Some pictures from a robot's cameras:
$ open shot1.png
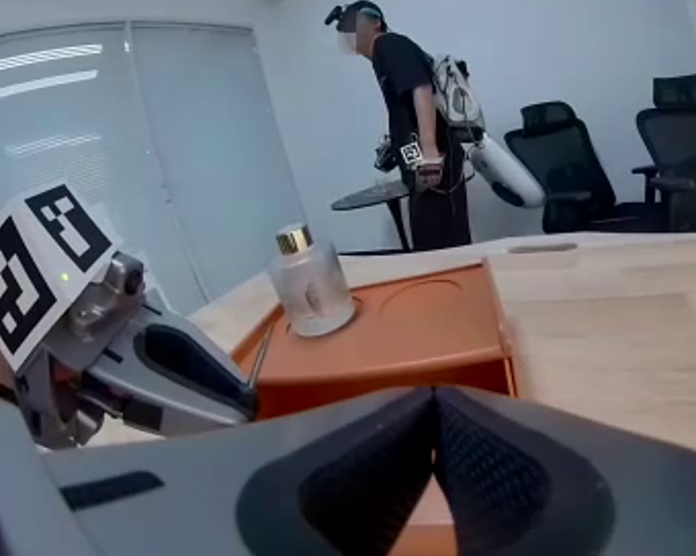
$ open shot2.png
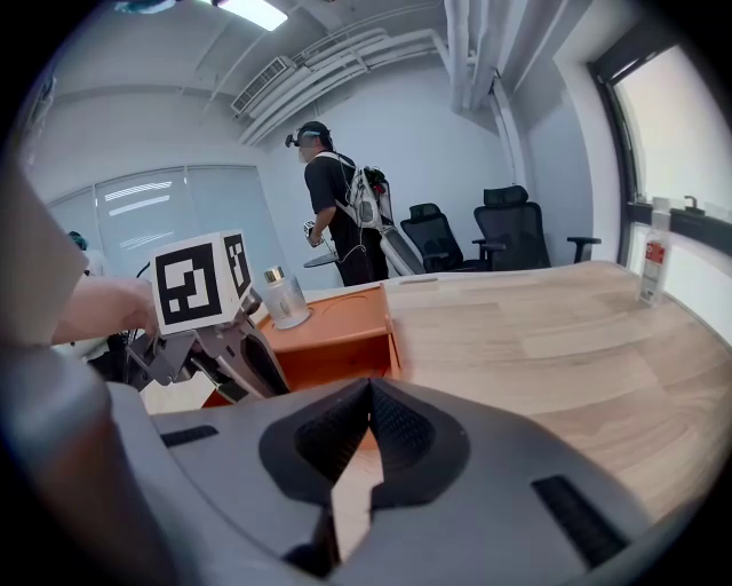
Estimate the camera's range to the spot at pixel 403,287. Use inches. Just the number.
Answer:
19.6
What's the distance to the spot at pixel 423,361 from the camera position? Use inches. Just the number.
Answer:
8.9
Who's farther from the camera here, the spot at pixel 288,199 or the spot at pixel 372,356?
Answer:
spot at pixel 288,199
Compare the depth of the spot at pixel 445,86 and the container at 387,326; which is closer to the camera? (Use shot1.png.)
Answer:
container at 387,326
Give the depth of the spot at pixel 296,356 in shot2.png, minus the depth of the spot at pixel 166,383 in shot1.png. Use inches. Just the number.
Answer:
2.3
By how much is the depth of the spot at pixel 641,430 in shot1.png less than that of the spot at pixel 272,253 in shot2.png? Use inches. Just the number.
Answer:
86.0
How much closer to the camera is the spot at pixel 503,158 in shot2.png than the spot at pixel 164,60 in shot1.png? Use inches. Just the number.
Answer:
24.3
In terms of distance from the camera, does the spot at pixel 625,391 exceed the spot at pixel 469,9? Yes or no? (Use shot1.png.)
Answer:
no
